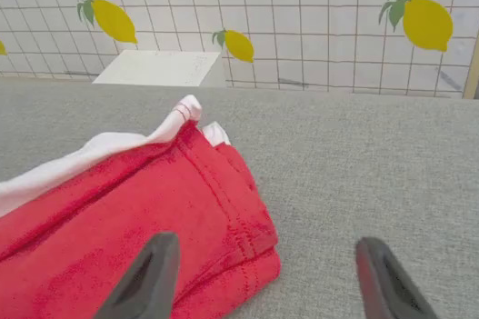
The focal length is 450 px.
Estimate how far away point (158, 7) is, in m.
0.84
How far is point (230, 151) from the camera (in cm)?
26.0
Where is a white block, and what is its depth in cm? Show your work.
Pixel: (139, 68)
Opposite edges: (107, 67), (223, 69)
Apparent size = √((223 - 107)² + (69 - 67)²) = 116 px
True size ≈ 23.3 cm
Distance from the camera = focal length · true size / apparent size = 450 · 23.3 / 116 = 90.4 cm
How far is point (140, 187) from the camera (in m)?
0.24
